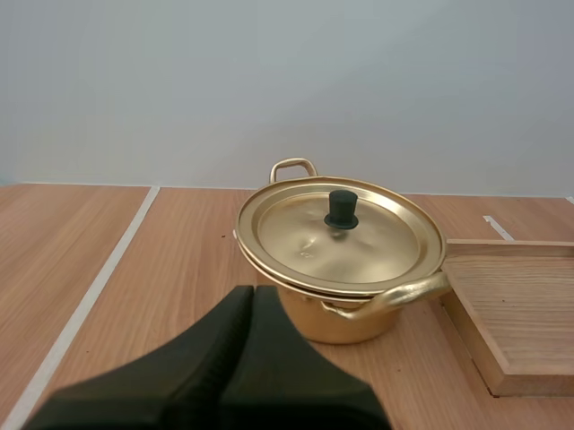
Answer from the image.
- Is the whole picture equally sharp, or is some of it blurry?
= The pot and table look fairly clear, but the dark shape at the bottom edge is blurry.
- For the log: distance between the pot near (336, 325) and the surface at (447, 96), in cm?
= 33.9
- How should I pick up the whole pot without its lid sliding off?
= Hold it by both side handles and keep it level, since the lid may just be resting on top.
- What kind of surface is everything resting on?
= A wood-look tabletop with pale lines
